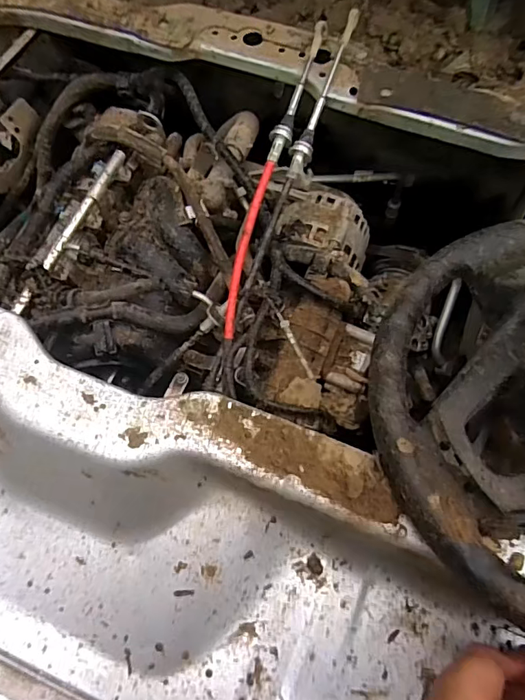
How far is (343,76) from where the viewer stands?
1.928 feet

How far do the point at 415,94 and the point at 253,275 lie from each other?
0.28m

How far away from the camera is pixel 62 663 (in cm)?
45.3

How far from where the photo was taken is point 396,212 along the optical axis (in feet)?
2.87

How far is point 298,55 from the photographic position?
2.007 feet

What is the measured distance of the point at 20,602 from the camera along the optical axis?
1.550 feet

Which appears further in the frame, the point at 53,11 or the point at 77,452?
the point at 53,11

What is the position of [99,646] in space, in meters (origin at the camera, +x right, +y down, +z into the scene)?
(-0.149, 0.272, 0.457)

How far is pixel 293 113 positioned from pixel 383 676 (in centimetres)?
59.8

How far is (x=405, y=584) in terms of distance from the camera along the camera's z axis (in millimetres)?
472

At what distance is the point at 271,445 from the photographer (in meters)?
0.42

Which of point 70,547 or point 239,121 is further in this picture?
point 239,121

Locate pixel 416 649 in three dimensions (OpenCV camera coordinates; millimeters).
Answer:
(140, 273, 455)

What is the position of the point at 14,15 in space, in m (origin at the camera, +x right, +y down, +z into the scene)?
(-0.331, -0.445, 0.664)

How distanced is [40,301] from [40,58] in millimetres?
406

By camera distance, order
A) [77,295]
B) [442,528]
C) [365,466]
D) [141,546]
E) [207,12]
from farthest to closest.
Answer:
[207,12], [77,295], [141,546], [365,466], [442,528]

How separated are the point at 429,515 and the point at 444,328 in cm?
49.1

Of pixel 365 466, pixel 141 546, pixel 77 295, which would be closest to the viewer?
pixel 365 466

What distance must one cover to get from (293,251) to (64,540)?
1.306 feet

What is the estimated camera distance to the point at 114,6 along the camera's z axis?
25.34 inches

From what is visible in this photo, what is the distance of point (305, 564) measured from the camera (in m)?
0.48

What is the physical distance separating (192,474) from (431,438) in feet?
0.70

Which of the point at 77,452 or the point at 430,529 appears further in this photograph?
the point at 77,452
